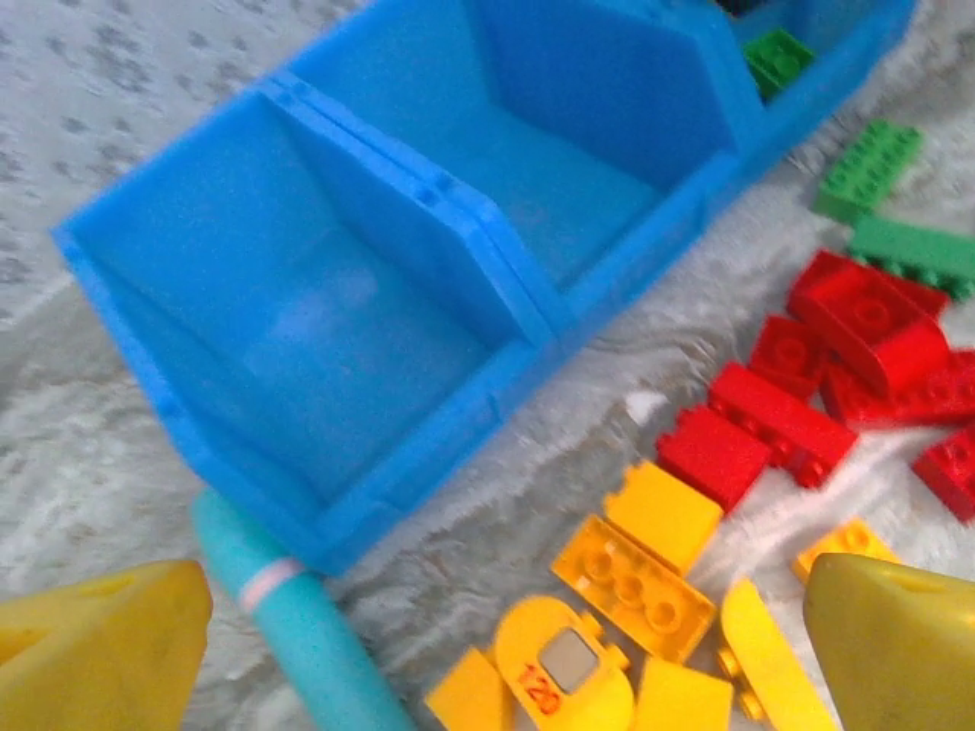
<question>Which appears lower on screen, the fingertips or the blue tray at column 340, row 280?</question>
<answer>the fingertips</answer>
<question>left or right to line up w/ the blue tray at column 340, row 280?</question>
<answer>left</answer>
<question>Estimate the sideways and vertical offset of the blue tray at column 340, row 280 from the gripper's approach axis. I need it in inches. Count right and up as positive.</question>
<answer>-4.3, -2.0</answer>
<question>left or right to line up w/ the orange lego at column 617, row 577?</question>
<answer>right</answer>
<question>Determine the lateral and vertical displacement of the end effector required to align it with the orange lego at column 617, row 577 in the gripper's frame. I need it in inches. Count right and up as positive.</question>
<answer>2.0, -4.9</answer>
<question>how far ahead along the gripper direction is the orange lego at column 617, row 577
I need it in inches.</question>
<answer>5.0</answer>
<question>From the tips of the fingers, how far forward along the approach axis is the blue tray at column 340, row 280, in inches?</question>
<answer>12.6</answer>
